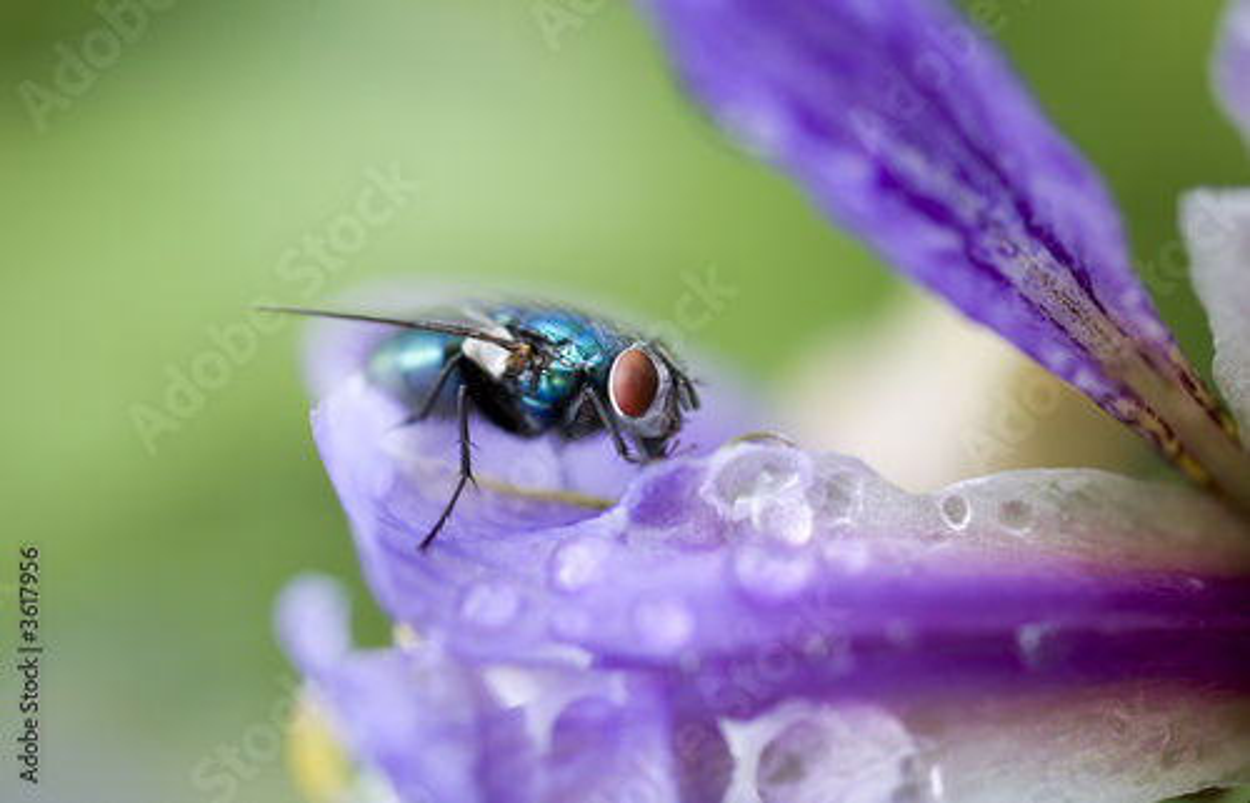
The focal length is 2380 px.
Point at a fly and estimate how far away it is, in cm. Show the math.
Pixel: (531, 381)
Endpoints: (281, 311), (696, 401)
Size in pixels = sqrt((696 - 281)**2 + (401 - 311)**2) = 425 px
True size ~ 1.1 cm
Depth = focal length * true size / size in pixels = 2380 * 1.1 / 425 = 6.2 cm
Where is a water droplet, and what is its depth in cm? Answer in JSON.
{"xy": [753, 479], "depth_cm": 5.5}
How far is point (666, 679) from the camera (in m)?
0.05
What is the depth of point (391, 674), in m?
0.05
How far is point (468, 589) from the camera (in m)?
0.05
